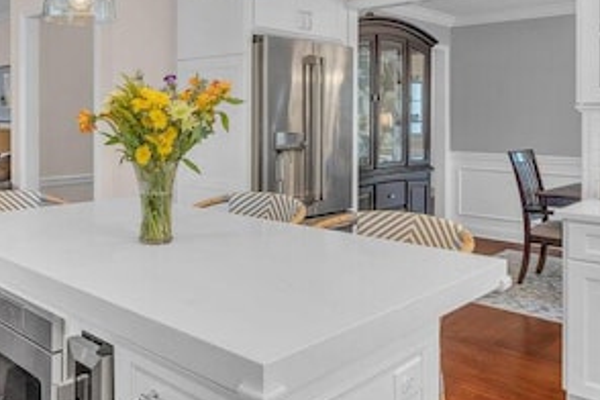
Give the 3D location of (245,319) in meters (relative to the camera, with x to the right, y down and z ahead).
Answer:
(-0.11, 0.22, 1.20)

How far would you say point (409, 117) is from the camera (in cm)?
665

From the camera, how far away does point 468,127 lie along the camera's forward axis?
284 inches

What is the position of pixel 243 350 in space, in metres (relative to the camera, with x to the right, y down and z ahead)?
(-0.10, 0.24, 1.05)

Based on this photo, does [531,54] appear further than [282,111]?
Yes

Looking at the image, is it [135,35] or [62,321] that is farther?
[135,35]

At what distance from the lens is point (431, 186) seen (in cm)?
713

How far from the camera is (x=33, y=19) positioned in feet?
14.6

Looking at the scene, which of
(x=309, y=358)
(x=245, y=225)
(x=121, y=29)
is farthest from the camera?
(x=121, y=29)

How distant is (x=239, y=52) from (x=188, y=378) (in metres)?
2.85

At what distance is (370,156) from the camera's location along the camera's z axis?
20.1 ft

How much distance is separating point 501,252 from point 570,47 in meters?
2.08

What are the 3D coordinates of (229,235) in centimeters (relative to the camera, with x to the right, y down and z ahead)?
(-24, 11, 206)

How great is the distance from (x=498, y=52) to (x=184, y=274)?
6.15 metres

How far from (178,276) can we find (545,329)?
3.35m

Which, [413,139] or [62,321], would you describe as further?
[413,139]

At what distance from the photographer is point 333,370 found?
1196mm

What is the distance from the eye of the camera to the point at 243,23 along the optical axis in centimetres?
372

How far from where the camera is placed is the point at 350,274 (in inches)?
62.9

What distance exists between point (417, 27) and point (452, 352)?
3.85m

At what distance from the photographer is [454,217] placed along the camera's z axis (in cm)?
736

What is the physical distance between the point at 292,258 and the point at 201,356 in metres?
0.69

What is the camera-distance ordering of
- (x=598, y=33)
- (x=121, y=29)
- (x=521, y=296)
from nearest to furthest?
(x=598, y=33), (x=121, y=29), (x=521, y=296)
